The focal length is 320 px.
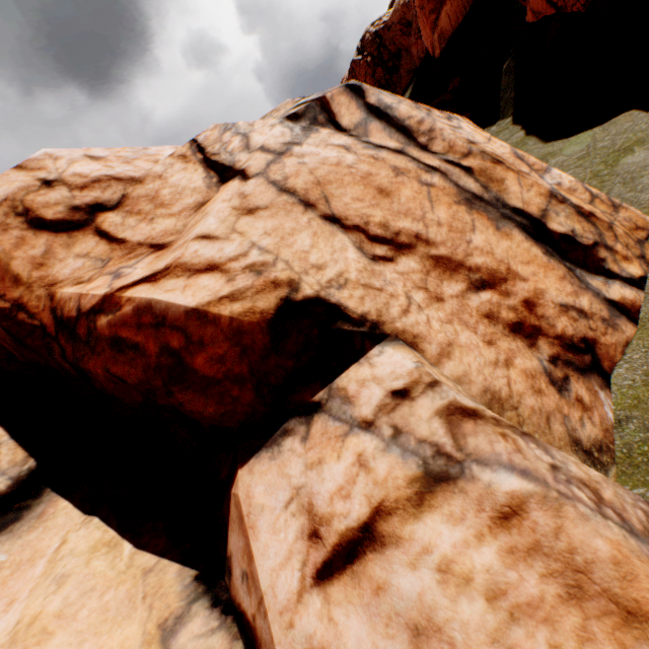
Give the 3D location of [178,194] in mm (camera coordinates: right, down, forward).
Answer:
(-2557, -2290, 5703)

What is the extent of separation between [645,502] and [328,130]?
7.01 metres

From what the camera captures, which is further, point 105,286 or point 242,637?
point 105,286

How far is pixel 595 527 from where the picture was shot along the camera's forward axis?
7.11ft

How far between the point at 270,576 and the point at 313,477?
2.84 ft

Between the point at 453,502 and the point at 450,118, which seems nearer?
the point at 453,502

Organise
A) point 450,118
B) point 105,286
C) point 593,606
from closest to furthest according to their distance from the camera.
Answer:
point 593,606
point 105,286
point 450,118

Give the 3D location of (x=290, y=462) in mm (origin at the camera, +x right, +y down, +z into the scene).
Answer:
(-354, 1443, 3383)

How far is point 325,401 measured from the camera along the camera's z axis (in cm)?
371

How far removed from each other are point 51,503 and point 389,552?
14.8 ft

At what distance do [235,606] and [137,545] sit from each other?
142 cm

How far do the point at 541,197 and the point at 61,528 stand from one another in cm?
977

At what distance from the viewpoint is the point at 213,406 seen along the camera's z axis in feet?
12.8

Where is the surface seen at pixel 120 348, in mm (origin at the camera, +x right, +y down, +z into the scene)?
(-2565, 299, 4074)

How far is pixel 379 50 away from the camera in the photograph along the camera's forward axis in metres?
44.5

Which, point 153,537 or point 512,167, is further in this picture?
point 512,167

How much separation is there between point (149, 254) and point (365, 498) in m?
4.42

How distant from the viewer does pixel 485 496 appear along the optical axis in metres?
2.52

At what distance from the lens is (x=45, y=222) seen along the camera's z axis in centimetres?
516

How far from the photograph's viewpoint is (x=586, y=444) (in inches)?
181

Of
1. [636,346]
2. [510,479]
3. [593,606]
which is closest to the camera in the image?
[593,606]

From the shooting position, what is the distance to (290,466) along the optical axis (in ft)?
11.0

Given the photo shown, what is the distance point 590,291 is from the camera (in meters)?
6.04
